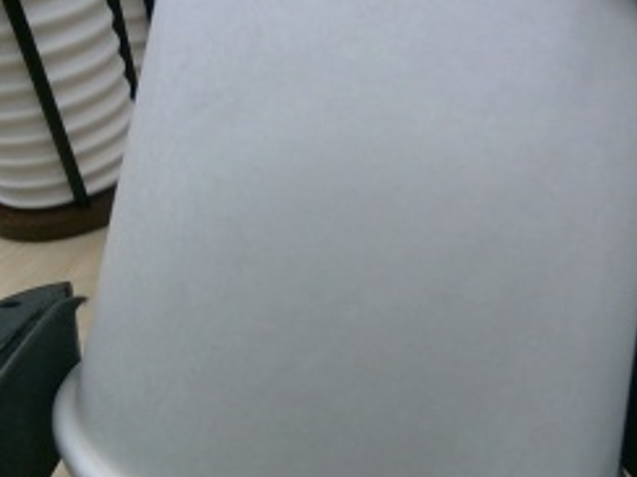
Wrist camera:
The estimated depth of the cup at [356, 280] from the camera is five centimetres.
Point [113, 191] appears at a camera distance of twenty-eight centimetres.
The camera sees point [1, 188] at a depth of twenty-seven centimetres.
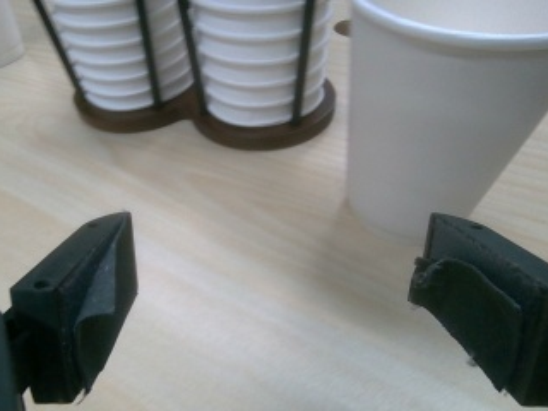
The estimated depth of the white paper cup at [461, 110] from the camera is thirteen centimetres.
Point [286, 293] appears at a camera distance of eighteen centimetres.
The camera sees the table at [240, 238] at a depth of twenty centimetres.
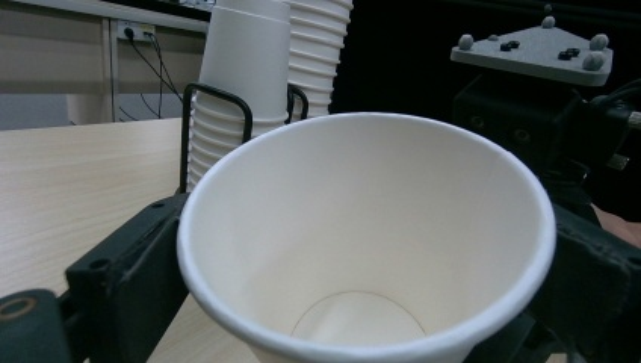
The estimated depth of point [206, 233] from the camera is eight centimetres.
Point [522, 241] appears at a camera distance of six centimetres.
The camera sees point [321, 307] at a depth of thirteen centimetres.
